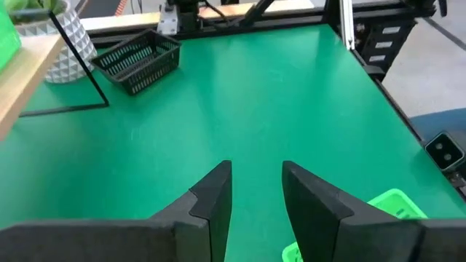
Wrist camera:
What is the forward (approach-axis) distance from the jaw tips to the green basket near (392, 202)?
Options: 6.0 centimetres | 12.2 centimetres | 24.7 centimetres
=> 12.2 centimetres
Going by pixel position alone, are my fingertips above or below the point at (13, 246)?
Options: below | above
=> above
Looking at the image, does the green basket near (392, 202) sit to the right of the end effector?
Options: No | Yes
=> Yes
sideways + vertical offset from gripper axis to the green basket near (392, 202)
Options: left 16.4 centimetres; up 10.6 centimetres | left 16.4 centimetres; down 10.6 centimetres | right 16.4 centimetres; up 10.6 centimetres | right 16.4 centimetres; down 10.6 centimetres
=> right 16.4 centimetres; down 10.6 centimetres
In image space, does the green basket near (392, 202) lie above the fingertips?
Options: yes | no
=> no
